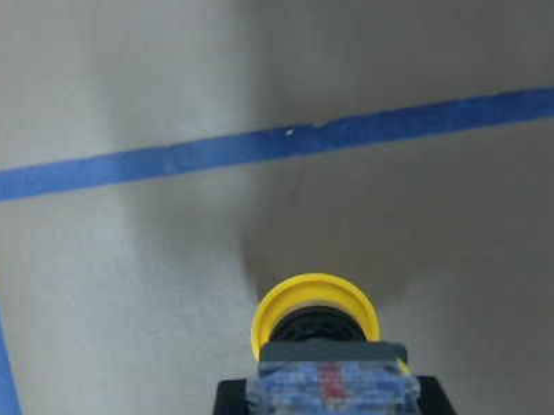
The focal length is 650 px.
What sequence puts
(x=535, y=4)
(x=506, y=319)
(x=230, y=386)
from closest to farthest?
(x=230, y=386)
(x=535, y=4)
(x=506, y=319)

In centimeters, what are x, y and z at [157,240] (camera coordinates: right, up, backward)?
(-4.1, -1.1, -22.3)

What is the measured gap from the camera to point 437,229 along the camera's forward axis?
218mm

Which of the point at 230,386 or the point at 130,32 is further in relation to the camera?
the point at 130,32

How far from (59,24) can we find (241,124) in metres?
0.067

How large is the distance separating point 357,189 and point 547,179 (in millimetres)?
63

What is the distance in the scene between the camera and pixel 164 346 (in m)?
0.232

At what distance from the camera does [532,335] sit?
225mm

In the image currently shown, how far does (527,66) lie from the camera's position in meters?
0.206

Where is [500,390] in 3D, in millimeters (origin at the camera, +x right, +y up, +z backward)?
(79, -65, -230)

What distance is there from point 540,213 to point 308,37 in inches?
3.83

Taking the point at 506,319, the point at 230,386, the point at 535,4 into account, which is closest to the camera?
the point at 230,386

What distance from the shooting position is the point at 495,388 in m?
0.230

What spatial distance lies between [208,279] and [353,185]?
2.35 inches

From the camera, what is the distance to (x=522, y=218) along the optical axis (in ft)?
0.710

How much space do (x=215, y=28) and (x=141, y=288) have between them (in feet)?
0.305

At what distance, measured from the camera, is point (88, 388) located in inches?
9.29

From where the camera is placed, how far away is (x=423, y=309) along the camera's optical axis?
224mm

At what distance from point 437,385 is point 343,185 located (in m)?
0.090

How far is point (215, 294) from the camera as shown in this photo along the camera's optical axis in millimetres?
226

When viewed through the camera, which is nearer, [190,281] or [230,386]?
[230,386]

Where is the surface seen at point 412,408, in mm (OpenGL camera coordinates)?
(26, -39, -125)

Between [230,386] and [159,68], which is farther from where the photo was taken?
[159,68]
